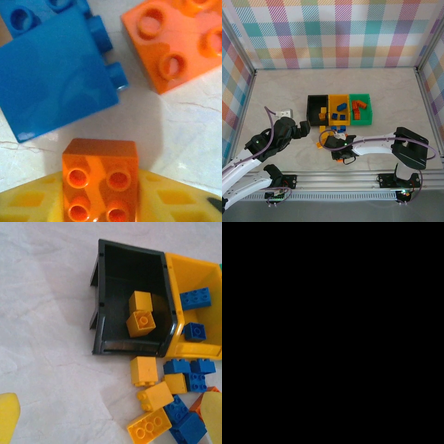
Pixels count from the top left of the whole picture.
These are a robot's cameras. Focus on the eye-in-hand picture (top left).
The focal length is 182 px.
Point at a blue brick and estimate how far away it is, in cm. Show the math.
Pixel: (49, 88)
Endpoints: (33, 29), (78, 119)
Size in the image = sqrt((78 - 33)**2 + (119 - 29)**2) = 101 px
Real size ~ 3.1 cm
Distance from the camera = focal length * real size / size in the image = 182 * 3.1 / 101 = 5.6 cm
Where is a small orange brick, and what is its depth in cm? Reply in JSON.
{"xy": [100, 180], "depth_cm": 7.2}
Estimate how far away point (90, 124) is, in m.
0.091
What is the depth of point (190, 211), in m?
0.057
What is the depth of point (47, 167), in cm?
9.9
